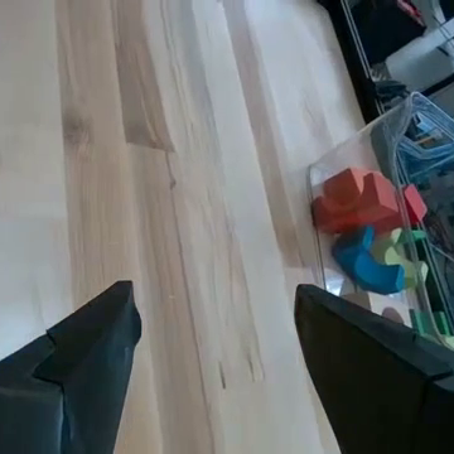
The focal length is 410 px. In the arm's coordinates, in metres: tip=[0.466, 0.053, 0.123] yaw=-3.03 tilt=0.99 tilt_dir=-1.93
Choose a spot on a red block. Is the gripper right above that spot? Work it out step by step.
Red block: at (358, 196)
Spot straight below the gripper: (58, 364)
Error right in the picture ≈ 0.223 m
Error up in the picture ≈ 0.153 m
Picture right, in the arm's axes = (cos(yaw), sin(yaw)) = (cos(-3.03), sin(-3.03)) = (-0.994, -0.111)
Picture up, in the arm's axes = (-sin(yaw), cos(yaw)) = (0.111, -0.994)
Move = error right × picture right + error up × picture up = 0.223 × (-0.994, -0.111) + 0.153 × (0.111, -0.994) = (-0.205, -0.177) m
Target = tip + move = (0.466, 0.053) + (-0.205, -0.177) = (0.261, -0.124) m
Length of the move = √((-0.205)² + (-0.177)²) = 0.271 m
Lined up (within 0.02 m)? 0.271 ≥ 0.02, so no
